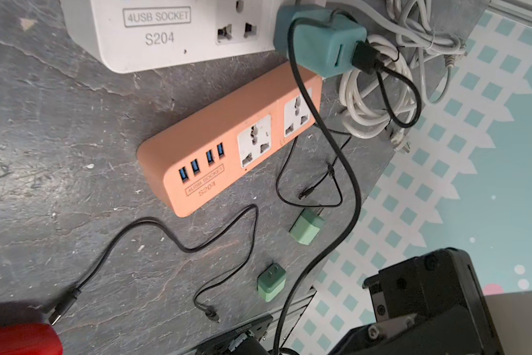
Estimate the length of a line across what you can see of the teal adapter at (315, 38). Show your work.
Actual size ≈ 5.2 cm
Edge pixels: (276, 21), (353, 55)
Size in pixels = sqrt((353 - 276)^2 + (55 - 21)^2) = 84 px
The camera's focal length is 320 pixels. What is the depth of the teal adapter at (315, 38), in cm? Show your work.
Depth = focal length * actual size / size in pixels = 320 * 5.2 / 84 = 19.8 cm
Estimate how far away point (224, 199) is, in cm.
31.8
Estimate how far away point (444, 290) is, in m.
0.161
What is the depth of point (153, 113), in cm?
20.9
